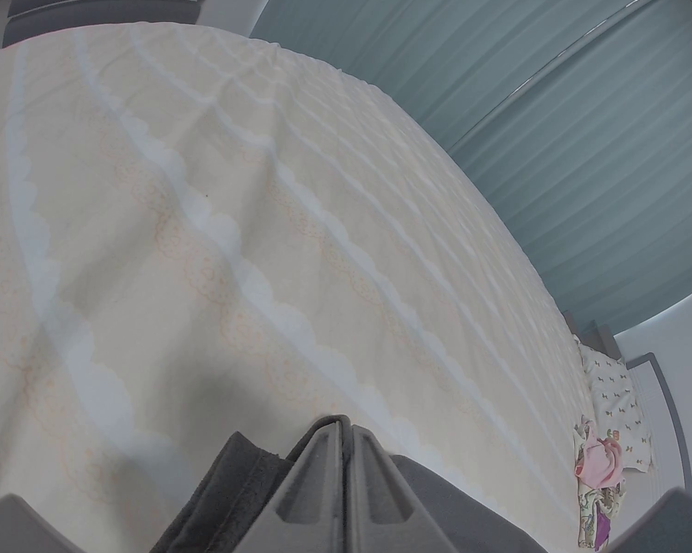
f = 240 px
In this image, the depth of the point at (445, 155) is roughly 34 in.
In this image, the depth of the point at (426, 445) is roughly 5 in.
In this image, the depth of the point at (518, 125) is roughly 39 in.
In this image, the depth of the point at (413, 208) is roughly 11 in.
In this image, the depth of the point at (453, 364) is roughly 7 in.
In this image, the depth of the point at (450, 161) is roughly 33 in.
